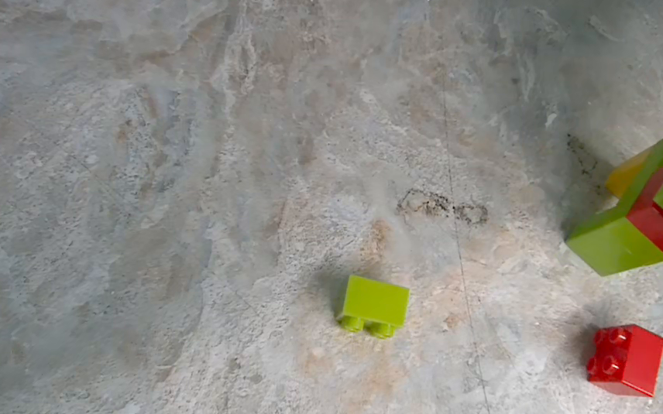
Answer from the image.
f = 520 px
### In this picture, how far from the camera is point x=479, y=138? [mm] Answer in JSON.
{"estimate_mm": 320}

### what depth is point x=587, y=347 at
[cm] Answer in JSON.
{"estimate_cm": 29.3}

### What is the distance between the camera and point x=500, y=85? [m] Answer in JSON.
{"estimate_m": 0.331}

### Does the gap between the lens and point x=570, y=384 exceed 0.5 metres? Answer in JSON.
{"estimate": false}

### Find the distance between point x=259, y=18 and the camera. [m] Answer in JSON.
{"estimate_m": 0.325}

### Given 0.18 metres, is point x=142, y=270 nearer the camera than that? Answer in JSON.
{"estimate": false}

